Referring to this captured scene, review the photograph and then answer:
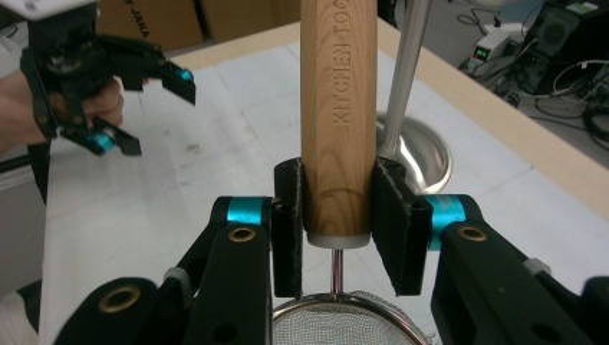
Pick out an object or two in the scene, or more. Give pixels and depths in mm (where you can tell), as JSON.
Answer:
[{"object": "thin pole", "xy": [402, 79], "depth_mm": 293}, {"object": "wire mesh bowl", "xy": [341, 324]}, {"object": "wooden handle", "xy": [338, 108], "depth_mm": 90}]

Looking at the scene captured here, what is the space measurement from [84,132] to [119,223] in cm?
11.6

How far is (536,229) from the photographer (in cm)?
29.9

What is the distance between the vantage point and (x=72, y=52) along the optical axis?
0.267m

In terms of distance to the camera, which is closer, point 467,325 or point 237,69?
point 467,325

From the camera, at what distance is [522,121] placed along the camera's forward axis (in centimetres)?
40.2

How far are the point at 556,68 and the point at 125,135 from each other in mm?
1675

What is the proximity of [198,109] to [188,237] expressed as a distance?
204mm

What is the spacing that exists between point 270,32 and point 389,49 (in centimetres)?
23.7

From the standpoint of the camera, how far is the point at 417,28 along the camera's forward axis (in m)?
0.260

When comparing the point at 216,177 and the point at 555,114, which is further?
the point at 555,114

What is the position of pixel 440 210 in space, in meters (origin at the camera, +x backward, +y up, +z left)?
(-0.074, -0.009, -0.032)

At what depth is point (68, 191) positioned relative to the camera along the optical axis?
359mm

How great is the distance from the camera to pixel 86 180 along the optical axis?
1.212 ft

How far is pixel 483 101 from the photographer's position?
1.429 feet

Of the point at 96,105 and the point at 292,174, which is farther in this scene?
the point at 96,105

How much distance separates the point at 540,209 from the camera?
0.313 meters

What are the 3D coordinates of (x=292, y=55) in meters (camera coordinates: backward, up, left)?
(-0.523, 0.196, 0.020)
